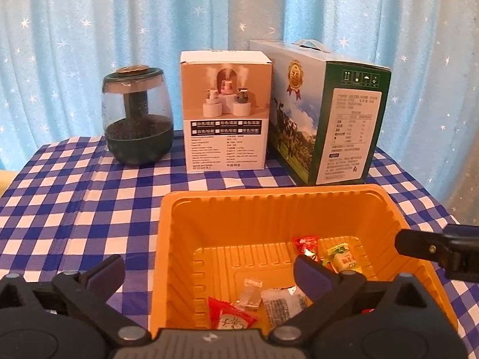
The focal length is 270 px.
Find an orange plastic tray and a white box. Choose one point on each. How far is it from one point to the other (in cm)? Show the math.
Orange plastic tray: at (270, 192), depth ≈ 28.6 cm
White box: at (226, 117), depth ≈ 39.6 cm
Offset in the image plane ≈ 12.3 cm
Depth offset = 39.6 - 28.6 = 11.0 cm
Straight-line distance = √(offset in the image plane² + depth offset²) = √(12.3² + 11.0²) = 16.5 cm
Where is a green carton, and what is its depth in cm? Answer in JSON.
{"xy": [327, 117], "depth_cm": 32.1}
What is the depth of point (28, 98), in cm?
70.8
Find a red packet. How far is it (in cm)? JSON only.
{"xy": [229, 318], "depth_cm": 21.5}
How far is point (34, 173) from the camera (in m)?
0.457
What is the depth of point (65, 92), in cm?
71.1
